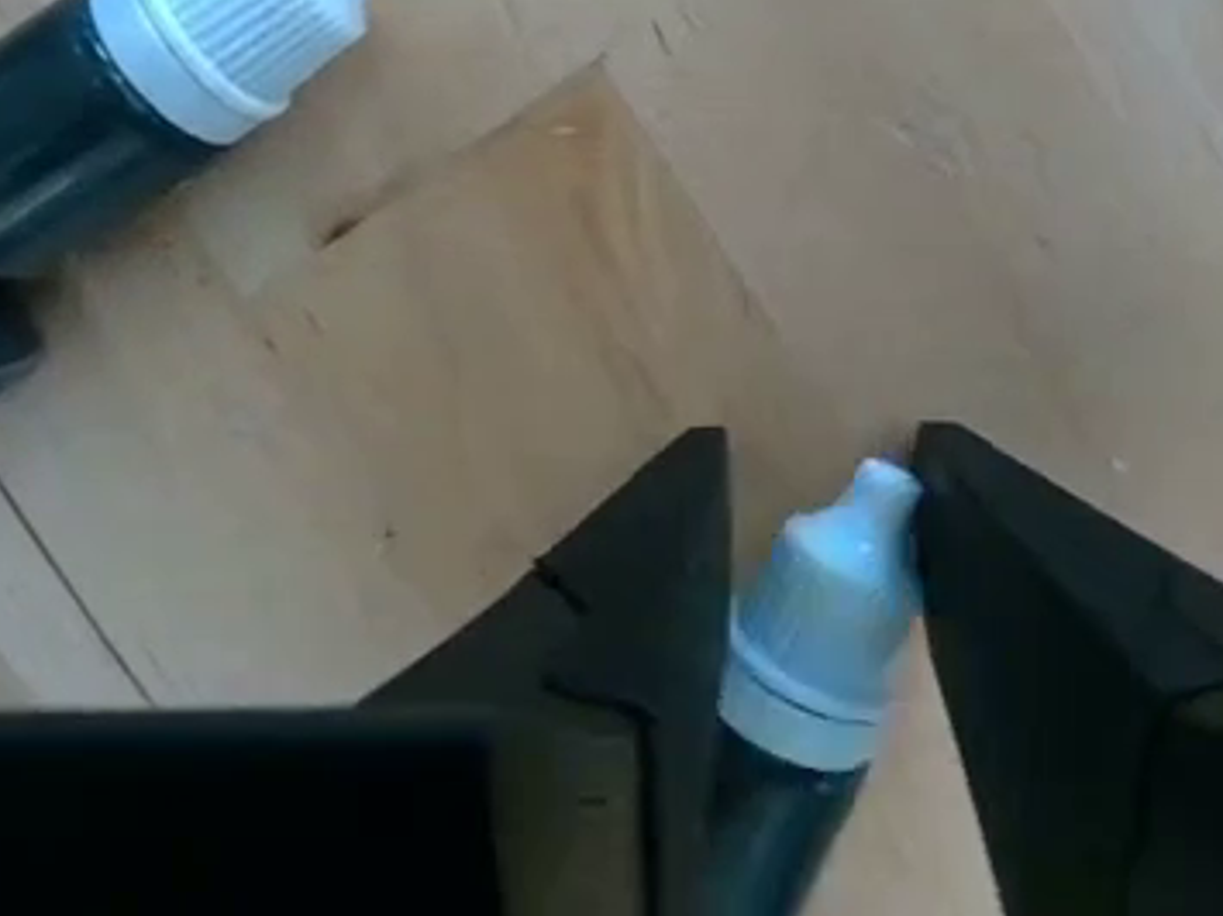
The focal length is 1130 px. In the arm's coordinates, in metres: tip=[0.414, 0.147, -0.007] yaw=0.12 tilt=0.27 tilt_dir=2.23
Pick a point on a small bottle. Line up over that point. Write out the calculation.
Small bottle: at (807, 645)
Spot straight below the gripper: (848, 483)
Gap right in the image ≈ -0.002 m
Gap up in the image ≈ -0.011 m
Image right, in the arm's axes = (cos(yaw), sin(yaw)) = (cos(0.12), sin(0.12)) = (0.993, 0.120)
Image up, in the arm's axes = (-sin(yaw), cos(yaw)) = (-0.120, 0.993)
Move = gap right × image right + gap up × image up = -0.002 × (0.993, 0.120) + (-0.011) × (-0.120, 0.993) = (-0.001, -0.011) m
New position = tip + move = (0.414, 0.147) + (-0.001, -0.011) = (0.413, 0.136) m
Distance to move = √((-0.001)² + (-0.011)²) = 0.011 m
Lined up already (within 0.02 m)? 0.011 < 0.02, so yes
